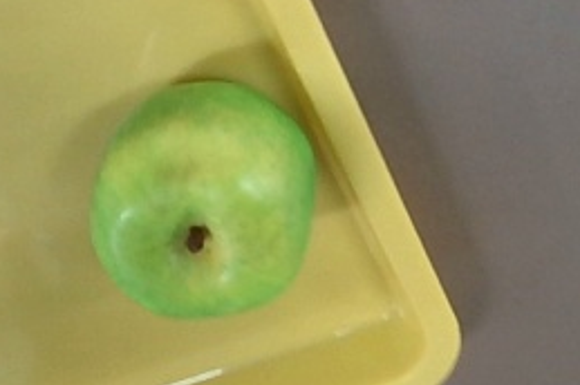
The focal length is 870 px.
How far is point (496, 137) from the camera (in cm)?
34.2
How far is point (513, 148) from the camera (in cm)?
34.5
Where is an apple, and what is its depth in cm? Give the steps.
Position in the image: (204, 195)
Endpoints: (194, 318), (214, 79)
Size in pixels = sqrt((214 - 194)^2 + (318 - 79)^2) = 240 px
Actual size: about 8.1 cm
Distance = focal length * actual size / size in pixels = 870 * 8.1 / 240 = 29.4 cm
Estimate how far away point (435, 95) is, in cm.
33.4
